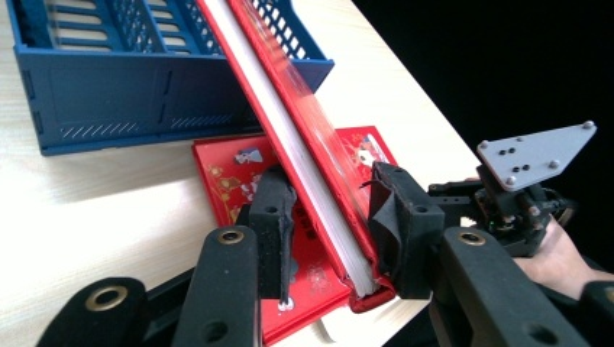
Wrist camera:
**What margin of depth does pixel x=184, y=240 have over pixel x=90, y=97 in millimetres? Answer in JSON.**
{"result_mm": 35}

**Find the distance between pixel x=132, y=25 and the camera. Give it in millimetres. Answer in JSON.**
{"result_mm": 289}

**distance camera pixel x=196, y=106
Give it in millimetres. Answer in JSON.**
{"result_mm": 279}

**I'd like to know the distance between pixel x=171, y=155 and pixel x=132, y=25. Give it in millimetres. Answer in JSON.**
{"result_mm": 127}

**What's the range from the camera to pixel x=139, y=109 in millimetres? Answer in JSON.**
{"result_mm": 250}

